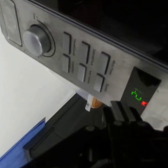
Tell me how far into the scene the lit display at pixel 140,88 sits, measured from the camera. (Unit: millimeters) Its depth is about 183 millimeters.
Tell me how far into the scene the point at 66,135 sits, measured from the camera. (Unit: millimeters) Its depth is about 603 millimeters.
Tell me how far into the scene the round knob at pixel 36,41 sits, measured from the camera. (Unit: millimeters) Its depth is about 225 millimeters.
Tell me how far into the scene the point at 142,107 sits, measured from the camera. (Unit: millimeters) Its depth is about 196 millimeters.
Tell me how far into the scene the point at 63,109 sits, measured from the camera. (Unit: millimeters) Its depth is about 659 millimeters.
Tell me how far into the scene the point at 60,62 sits, measured from the camera. (Unit: millimeters) Its depth is about 239 millimeters.
camera to the point at 77,42 longer than camera to the point at 160,86? Yes or no? yes
